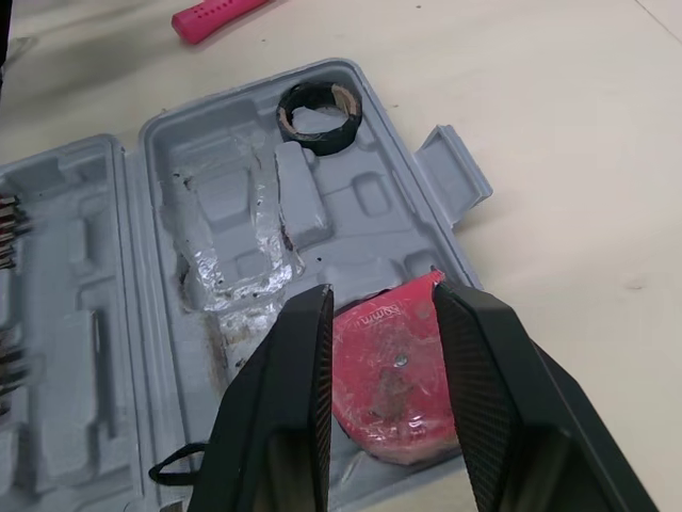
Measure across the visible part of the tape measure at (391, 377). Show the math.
Actual size: about 5.9 cm
Edge pixels: (384, 292), (398, 463)
Apparent size = sqrt((398 - 384)^2 + (463 - 292)^2) = 172 px
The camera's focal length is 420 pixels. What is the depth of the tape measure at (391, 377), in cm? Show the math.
Depth = focal length * actual size / apparent size = 420 * 5.9 / 172 = 14.4 cm
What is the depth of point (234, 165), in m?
0.22
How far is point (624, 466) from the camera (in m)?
0.06
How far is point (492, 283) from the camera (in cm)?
18.3
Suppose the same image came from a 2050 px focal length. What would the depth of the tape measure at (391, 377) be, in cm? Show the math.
Depth = focal length * actual size / apparent size = 2050 * 5.9 / 172 = 70.3 cm
